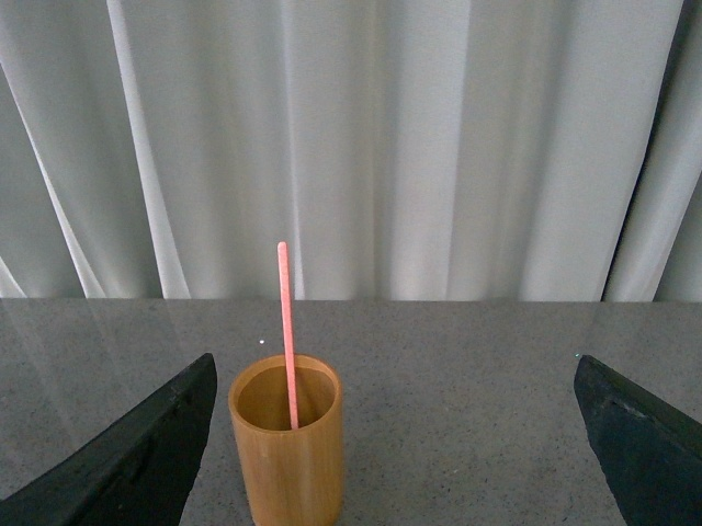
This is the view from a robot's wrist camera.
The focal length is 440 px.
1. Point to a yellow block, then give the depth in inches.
I can't find the yellow block in this picture.
